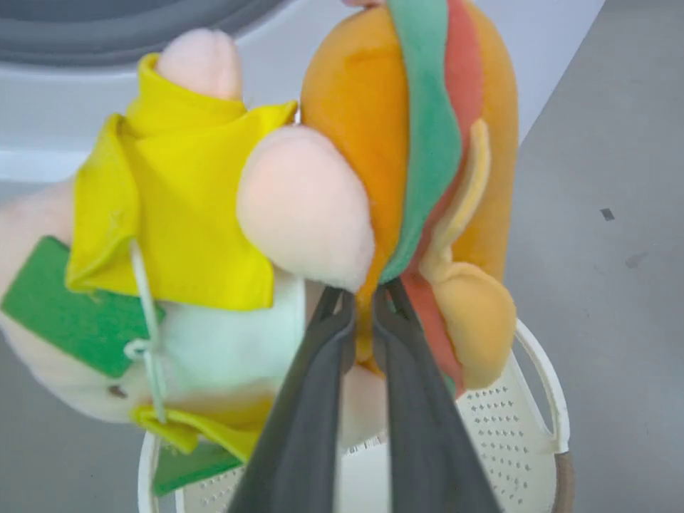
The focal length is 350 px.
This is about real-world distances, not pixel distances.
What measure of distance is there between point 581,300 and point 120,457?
0.612 m

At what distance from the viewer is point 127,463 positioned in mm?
412

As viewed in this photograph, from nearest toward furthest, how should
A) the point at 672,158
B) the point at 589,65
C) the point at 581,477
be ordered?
1. the point at 581,477
2. the point at 672,158
3. the point at 589,65

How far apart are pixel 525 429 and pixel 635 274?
0.337 meters

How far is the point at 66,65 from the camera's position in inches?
8.18

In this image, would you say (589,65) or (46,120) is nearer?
(46,120)

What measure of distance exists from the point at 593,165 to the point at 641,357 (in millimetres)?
326

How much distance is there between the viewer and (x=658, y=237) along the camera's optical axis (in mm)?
488

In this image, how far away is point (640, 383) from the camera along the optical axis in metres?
0.398

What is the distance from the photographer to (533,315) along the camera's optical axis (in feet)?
1.478

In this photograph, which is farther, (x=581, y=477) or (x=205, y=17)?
(x=581, y=477)

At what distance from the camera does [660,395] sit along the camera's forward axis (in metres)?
0.389

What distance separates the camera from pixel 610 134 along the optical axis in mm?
583

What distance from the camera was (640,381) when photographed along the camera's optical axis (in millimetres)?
400

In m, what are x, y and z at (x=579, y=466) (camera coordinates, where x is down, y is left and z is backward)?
(0.239, -0.268, -0.368)

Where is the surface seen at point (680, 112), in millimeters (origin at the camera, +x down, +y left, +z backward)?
(-285, -666, -597)

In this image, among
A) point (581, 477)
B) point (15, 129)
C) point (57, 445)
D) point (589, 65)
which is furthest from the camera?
point (589, 65)

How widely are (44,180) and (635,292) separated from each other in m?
0.667

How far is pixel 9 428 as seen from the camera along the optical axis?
440 millimetres

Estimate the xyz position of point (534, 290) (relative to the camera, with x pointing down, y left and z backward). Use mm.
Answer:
(48, -269, -467)

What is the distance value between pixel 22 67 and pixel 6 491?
1.565 feet

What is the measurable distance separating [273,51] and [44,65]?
132mm

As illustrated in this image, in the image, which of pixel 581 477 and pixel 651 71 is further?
pixel 651 71
